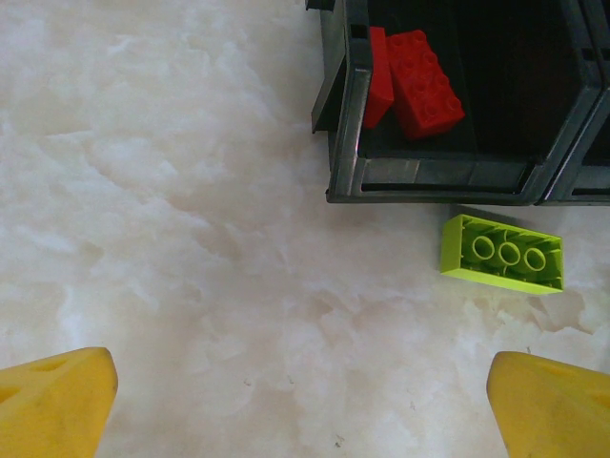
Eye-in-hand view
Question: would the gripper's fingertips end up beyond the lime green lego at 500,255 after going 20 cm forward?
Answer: Yes

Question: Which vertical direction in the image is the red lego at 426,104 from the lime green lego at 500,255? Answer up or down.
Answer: Up

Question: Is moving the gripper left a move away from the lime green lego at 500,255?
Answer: Yes

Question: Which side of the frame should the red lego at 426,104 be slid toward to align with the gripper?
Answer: Left

